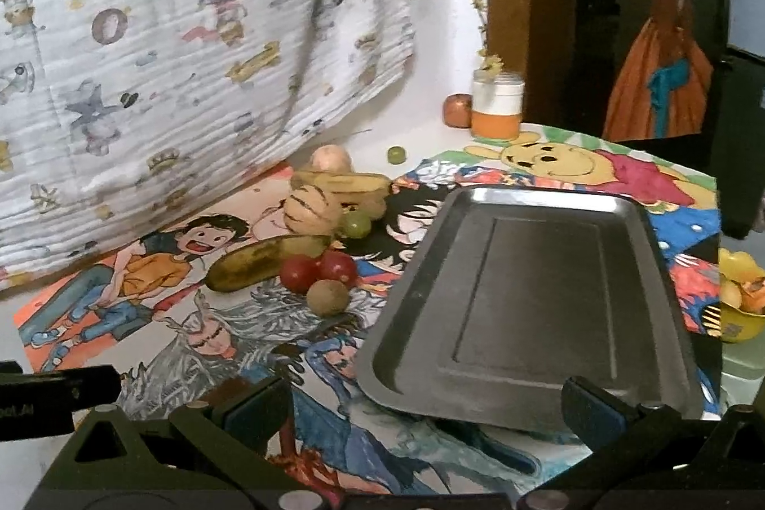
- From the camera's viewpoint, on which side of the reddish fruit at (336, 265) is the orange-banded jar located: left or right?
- Right.
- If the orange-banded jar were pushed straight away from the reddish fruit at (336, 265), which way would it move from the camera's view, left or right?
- Right.
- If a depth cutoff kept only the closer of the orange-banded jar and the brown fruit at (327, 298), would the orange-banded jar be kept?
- No.
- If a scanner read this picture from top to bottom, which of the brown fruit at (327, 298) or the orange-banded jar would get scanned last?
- The brown fruit.
